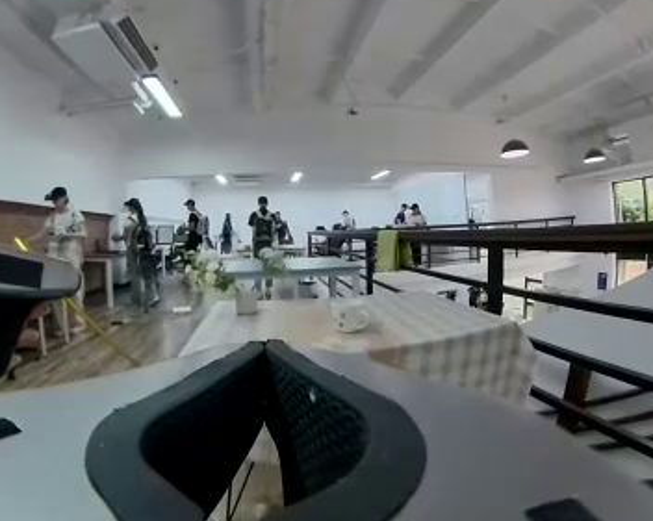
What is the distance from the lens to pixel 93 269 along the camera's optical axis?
305.2cm

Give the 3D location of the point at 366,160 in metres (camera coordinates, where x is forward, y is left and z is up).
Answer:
(4.318, -0.672, 1.576)

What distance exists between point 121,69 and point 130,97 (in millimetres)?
802

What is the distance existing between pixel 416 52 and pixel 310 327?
391.4 cm

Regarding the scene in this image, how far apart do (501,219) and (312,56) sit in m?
4.03

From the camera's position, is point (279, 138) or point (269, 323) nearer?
point (269, 323)

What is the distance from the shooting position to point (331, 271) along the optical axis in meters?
2.02

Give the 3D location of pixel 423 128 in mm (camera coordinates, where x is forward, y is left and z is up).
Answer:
(4363, -1702, 2142)

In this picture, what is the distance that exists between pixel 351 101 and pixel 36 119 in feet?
14.15

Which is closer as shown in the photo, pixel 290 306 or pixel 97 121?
pixel 290 306

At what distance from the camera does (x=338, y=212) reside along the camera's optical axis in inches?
182.02

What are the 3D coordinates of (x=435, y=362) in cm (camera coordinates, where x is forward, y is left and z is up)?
(72.5, -28.4, -26.7)

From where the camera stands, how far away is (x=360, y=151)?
4301 millimetres

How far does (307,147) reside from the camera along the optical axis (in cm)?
420.1

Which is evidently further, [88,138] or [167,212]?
[167,212]

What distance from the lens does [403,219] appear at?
468.1 centimetres

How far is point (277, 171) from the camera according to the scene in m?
4.15

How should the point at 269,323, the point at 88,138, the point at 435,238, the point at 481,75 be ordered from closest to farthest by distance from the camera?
the point at 269,323
the point at 435,238
the point at 88,138
the point at 481,75

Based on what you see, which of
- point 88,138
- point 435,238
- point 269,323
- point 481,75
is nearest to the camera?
point 269,323

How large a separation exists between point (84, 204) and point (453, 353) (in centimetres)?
414.4

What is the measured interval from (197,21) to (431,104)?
386.4cm

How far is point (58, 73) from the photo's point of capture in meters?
1.77

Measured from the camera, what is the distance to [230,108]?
3843 mm
